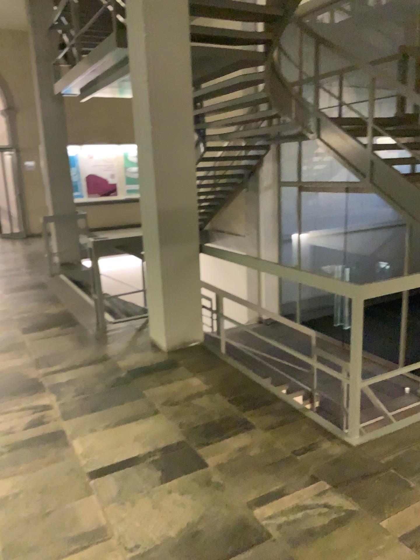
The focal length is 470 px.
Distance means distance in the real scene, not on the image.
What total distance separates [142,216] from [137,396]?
1.55 m

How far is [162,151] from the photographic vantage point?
3.73m

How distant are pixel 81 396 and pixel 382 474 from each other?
2.00 meters

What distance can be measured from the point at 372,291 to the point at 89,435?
1828 mm

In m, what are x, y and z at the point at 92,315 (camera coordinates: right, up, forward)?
(-1.18, -0.42, 4.73)

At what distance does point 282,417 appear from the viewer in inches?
114

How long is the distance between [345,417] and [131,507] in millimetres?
1254

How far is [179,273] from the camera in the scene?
3928mm

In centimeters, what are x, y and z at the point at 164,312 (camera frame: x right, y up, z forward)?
(-38, -33, 399)

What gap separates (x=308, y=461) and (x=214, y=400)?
859 mm

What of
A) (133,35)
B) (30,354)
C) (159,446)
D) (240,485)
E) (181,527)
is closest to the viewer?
(181,527)

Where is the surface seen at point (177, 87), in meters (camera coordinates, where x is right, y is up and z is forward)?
(-0.25, 1.43, 3.60)

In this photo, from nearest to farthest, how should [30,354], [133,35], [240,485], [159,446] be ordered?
[240,485] < [159,446] < [133,35] < [30,354]

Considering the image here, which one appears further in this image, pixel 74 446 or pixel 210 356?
pixel 210 356

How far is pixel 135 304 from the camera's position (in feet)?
15.9

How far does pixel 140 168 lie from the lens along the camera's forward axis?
3.86 meters

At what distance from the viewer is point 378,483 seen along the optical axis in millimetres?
2262

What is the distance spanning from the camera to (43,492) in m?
2.30

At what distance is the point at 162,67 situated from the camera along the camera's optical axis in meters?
3.59

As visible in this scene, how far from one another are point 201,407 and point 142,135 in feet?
7.08

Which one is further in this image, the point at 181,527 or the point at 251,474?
the point at 251,474

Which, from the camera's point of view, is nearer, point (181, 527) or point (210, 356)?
point (181, 527)

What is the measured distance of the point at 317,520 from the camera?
205cm
